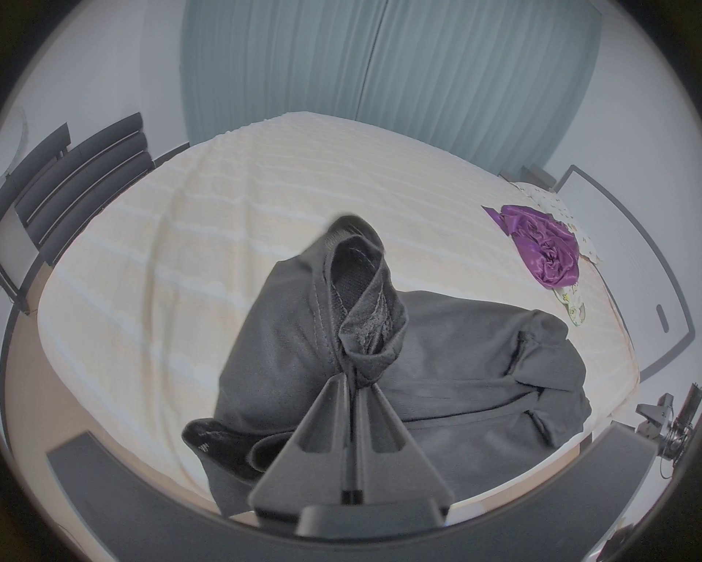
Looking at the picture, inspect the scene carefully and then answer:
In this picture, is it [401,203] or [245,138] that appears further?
[245,138]

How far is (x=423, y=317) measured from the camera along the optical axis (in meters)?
0.183

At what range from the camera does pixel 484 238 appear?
35.2cm

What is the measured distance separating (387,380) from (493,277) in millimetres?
270

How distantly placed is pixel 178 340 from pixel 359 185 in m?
0.371

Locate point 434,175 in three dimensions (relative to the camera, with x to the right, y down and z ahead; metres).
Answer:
(0.270, -0.337, 0.529)

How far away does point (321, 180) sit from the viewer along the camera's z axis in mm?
334

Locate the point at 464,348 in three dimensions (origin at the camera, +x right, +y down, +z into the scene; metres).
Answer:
(0.122, 0.071, 0.176)

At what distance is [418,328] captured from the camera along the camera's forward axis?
174mm

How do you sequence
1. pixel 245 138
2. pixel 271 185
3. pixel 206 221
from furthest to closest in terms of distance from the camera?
1. pixel 245 138
2. pixel 271 185
3. pixel 206 221

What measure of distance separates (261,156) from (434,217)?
1.325 feet

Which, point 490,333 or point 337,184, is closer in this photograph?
point 490,333

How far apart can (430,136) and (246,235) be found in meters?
1.613

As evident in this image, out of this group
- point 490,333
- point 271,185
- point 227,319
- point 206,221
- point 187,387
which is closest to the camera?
point 187,387

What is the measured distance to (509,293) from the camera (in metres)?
0.264

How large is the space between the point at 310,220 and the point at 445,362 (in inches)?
9.37

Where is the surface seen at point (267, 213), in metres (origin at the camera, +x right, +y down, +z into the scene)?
(-0.116, -0.095, 0.246)

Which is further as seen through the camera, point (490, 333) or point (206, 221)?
point (206, 221)

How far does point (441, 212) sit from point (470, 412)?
365 mm

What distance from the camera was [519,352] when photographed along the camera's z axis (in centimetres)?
17.6

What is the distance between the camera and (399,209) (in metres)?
0.328

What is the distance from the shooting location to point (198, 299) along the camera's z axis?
0.154m

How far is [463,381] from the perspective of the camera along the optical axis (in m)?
0.155
